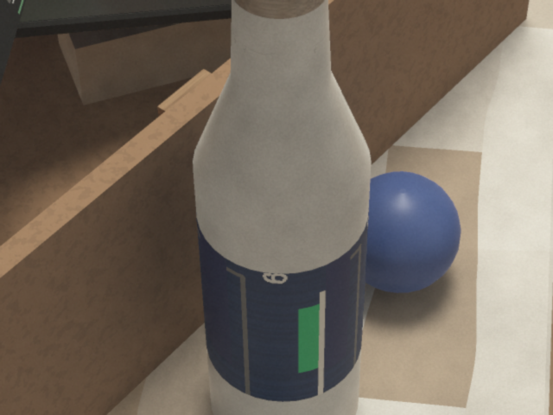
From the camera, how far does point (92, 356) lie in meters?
0.57

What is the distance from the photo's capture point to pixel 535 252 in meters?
0.66

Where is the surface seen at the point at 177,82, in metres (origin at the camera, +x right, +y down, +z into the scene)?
(-0.048, -0.061, 0.725)

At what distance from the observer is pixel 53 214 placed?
51.2 centimetres

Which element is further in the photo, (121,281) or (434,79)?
(434,79)

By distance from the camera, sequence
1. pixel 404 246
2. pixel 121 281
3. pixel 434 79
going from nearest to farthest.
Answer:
pixel 121 281 < pixel 404 246 < pixel 434 79

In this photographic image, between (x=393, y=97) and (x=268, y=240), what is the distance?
204 mm

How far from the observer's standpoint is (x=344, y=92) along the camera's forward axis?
0.63 m

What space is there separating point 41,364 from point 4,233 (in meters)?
0.13

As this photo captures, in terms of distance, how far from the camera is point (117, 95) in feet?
2.36

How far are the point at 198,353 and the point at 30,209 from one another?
11.0cm

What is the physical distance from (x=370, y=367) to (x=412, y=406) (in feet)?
0.08

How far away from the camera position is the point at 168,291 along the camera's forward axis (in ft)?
1.94

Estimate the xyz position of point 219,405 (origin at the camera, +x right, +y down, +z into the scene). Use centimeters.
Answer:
(-2.2, 7.7, 58.3)

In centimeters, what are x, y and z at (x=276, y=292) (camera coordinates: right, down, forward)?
(0.0, 2.9, 50.8)

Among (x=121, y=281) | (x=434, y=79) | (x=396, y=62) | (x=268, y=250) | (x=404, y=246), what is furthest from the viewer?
(x=434, y=79)

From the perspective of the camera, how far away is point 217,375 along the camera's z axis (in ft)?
1.86

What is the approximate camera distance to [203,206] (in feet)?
1.63

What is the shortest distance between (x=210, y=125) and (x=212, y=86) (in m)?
0.07

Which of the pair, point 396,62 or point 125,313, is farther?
point 396,62

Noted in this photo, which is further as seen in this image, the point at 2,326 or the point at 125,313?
the point at 125,313

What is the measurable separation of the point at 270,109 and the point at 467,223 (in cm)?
22.5

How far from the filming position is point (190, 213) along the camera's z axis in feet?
1.89
